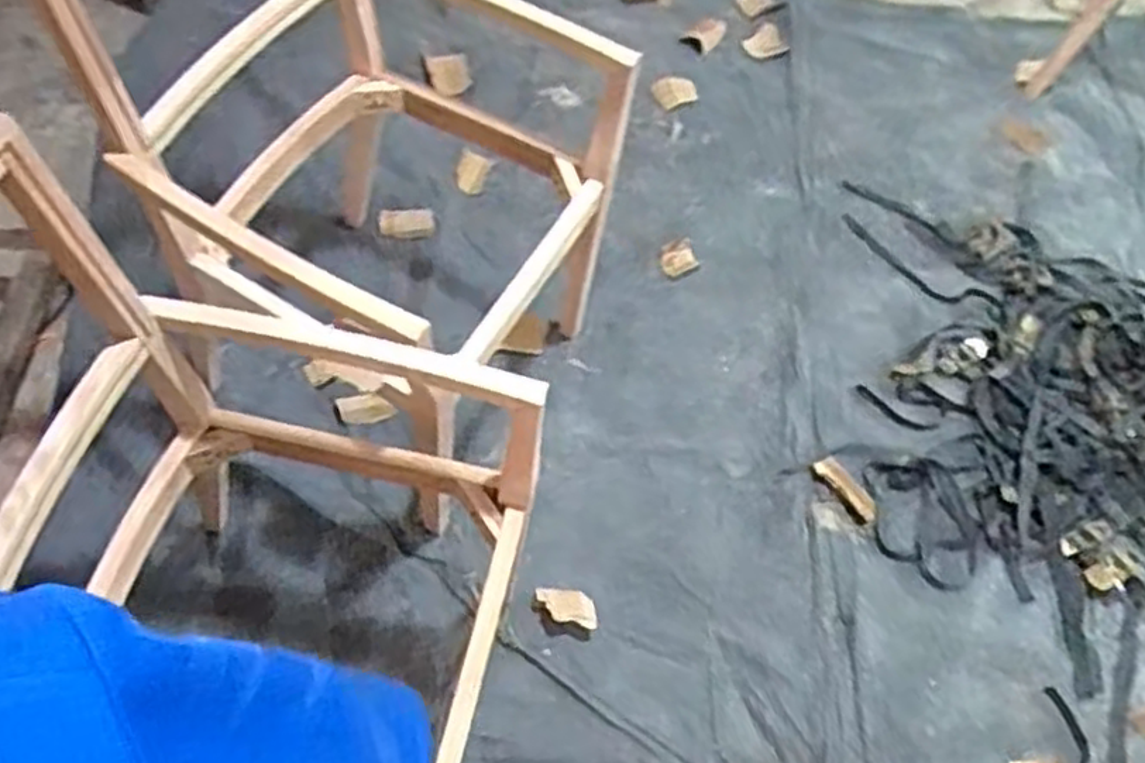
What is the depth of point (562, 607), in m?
1.50
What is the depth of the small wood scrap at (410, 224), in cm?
193.2
